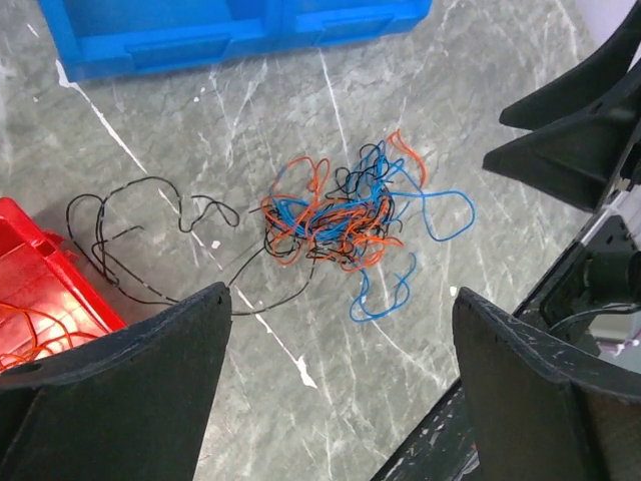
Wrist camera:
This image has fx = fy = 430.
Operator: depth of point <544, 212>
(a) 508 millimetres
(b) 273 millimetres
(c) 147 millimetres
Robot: a
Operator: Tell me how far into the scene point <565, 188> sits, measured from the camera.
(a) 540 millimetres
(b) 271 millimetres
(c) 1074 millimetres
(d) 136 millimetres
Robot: b
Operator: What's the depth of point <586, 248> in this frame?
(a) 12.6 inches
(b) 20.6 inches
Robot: b
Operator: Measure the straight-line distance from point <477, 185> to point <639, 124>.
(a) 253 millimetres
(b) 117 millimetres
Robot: a
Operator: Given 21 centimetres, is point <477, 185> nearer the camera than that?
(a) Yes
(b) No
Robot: b
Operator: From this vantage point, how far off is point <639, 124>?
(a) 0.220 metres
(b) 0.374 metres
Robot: a
